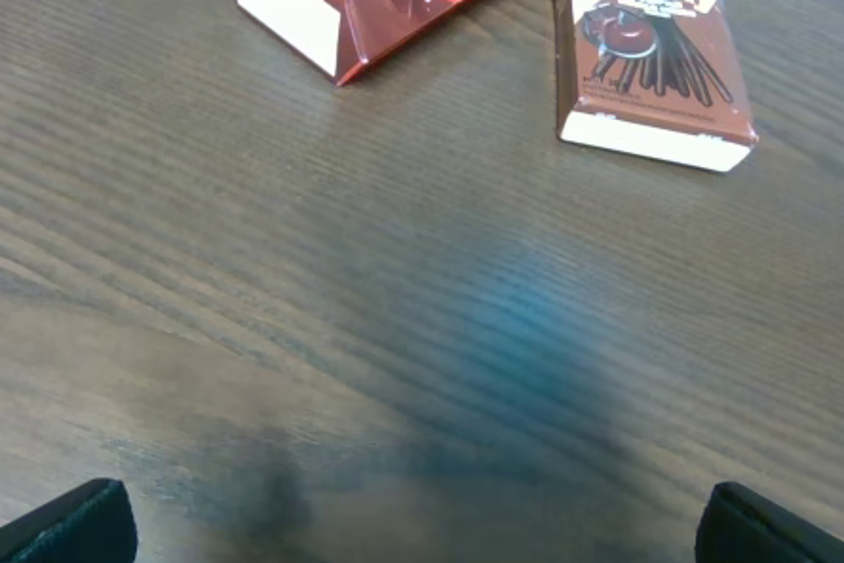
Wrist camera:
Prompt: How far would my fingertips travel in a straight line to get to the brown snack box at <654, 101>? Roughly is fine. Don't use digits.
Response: Twenty centimetres.

